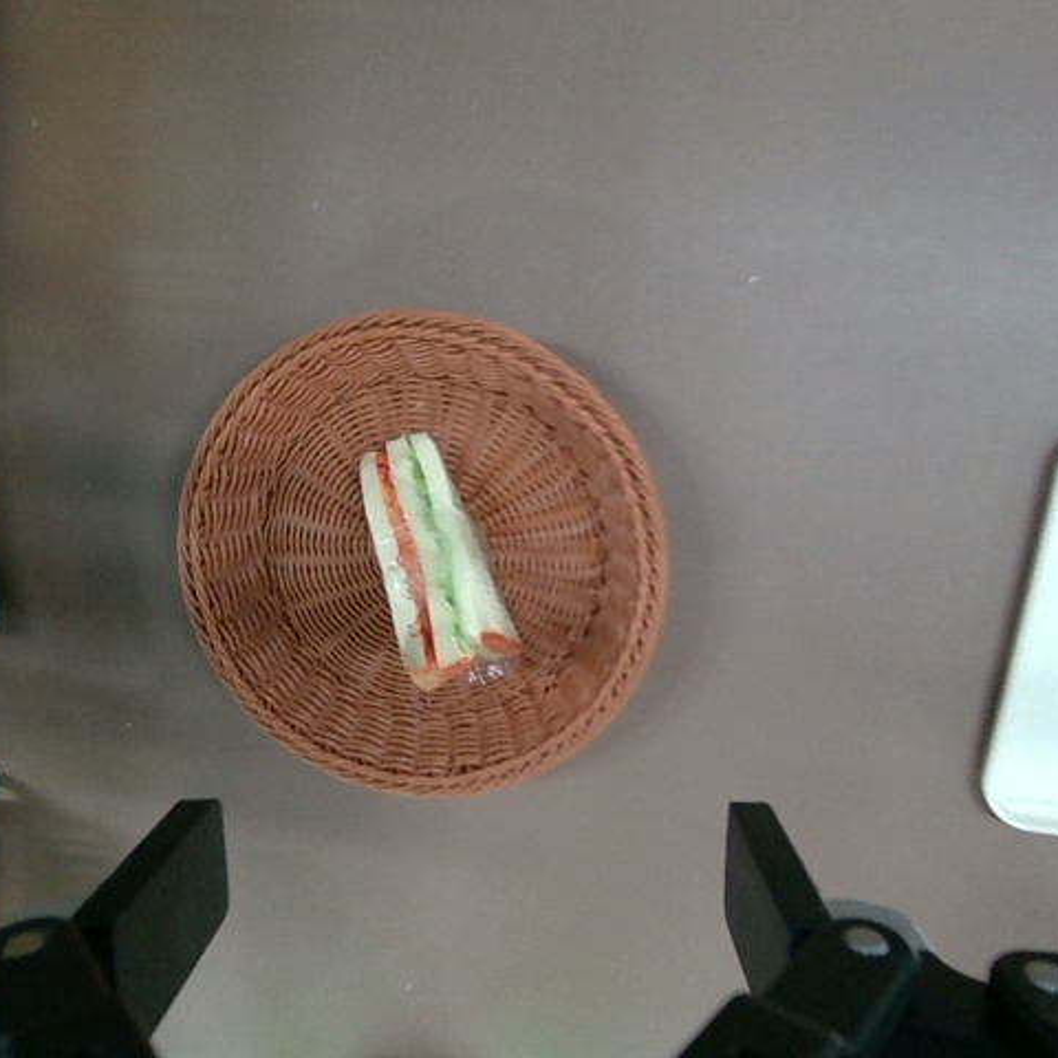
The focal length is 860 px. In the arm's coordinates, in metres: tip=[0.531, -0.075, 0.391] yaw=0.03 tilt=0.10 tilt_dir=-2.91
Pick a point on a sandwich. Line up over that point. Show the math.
Sandwich: at (435, 565)
Where the gripper would land: (583, 513)
Error right in the picture ≈ -0.076 m
Error up in the picture ≈ -0.016 m
Picture right, in the arm's axes = (cos(yaw), sin(yaw)) = (cos(0.03), sin(0.03)) = (1.000, 0.030)
Picture up, in the arm's axes = (-sin(yaw), cos(yaw)) = (-0.030, 1.000)
Move = error right × picture right + error up × picture up = -0.076 × (1.000, 0.030) + (-0.016) × (-0.030, 1.000) = (-0.076, -0.018) m
New position = tip + move = (0.531, -0.075) + (-0.076, -0.018) = (0.455, -0.093) m
Length of the move = √((-0.076)² + (-0.018)²) = 0.078 m
Lined up before moving (within 0.02 m)? 0.078 ≥ 0.02, so no
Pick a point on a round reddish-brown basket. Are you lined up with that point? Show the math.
Round reddish-brown basket: at (274, 640)
Where the gripper would land: (583, 513)
Error right in the picture ≈ -0.201 m
Error up in the picture ≈ -0.083 m
Picture right, in the arm's axes = (cos(yaw), sin(yaw)) = (cos(0.03), sin(0.03)) = (1.000, 0.030)
Picture up, in the arm's axes = (-sin(yaw), cos(yaw)) = (-0.030, 1.000)
Move = error right × picture right + error up × picture up = -0.201 × (1.000, 0.030) + (-0.083) × (-0.030, 1.000) = (-0.199, -0.089) m
New position = tip + move = (0.531, -0.075) + (-0.199, -0.089) = (0.332, -0.164) m
Length of the move = √((-0.199)² + (-0.089)²) = 0.218 m
Lined up (within 0.02 m)? 0.218 ≥ 0.02, so no
